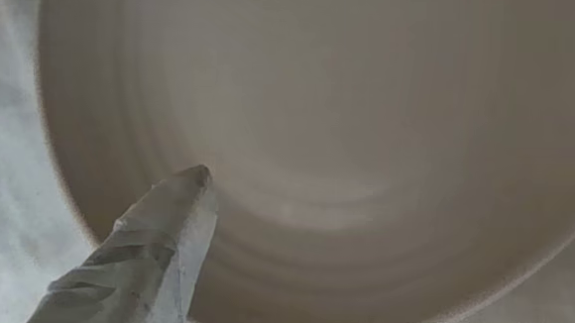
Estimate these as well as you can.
Point column 115, row 319 is at a depth of 3.5 inches.
The photo places point column 459, row 238 at a depth of 5.9 inches.
Going straight from point column 491, row 220 to point column 241, row 188 covers 3.0 inches.
